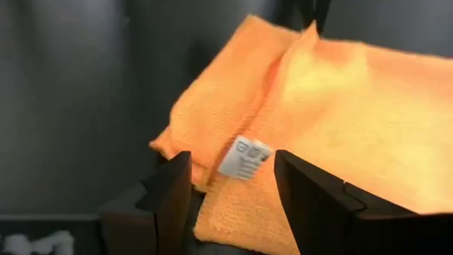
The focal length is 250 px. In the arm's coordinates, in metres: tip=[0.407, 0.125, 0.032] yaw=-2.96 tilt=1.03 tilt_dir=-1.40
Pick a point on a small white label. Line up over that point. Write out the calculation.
Small white label: pixel (244, 157)
Spot straight below the gripper: (227, 187)
Gap right in the picture ≈ 0.008 m
Gap up in the picture ≈ 0.010 m
Picture right, in the arm's axes = (cos(yaw), sin(yaw)) = (cos(-2.96), sin(-2.96)) = (-0.984, -0.181)
Picture up, in the arm's axes = (-sin(yaw), cos(yaw)) = (0.181, -0.984)
Move = gap right · picture right + gap up · picture up = 0.008 · (-0.984, -0.181) + 0.010 · (0.181, -0.984) = (-0.006, -0.011) m
New position = tip + move = (0.407, 0.125) + (-0.006, -0.011) = (0.401, 0.114) m
Length of the move = √((-0.006)² + (-0.011)²) = 0.013 m
Already lined up (within 0.02 m)? 0.013 < 0.02, so yes
